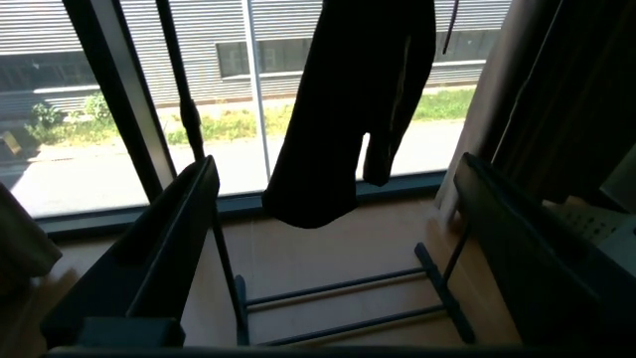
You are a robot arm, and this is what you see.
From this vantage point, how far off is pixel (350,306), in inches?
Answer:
43.8 in
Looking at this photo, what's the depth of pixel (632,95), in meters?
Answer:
0.943 m
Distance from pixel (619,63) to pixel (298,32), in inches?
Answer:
36.2 in
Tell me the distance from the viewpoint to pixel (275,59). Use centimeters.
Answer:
110.3 cm
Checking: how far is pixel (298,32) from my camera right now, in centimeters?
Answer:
104.9 cm
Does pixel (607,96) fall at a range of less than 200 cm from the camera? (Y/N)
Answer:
Y
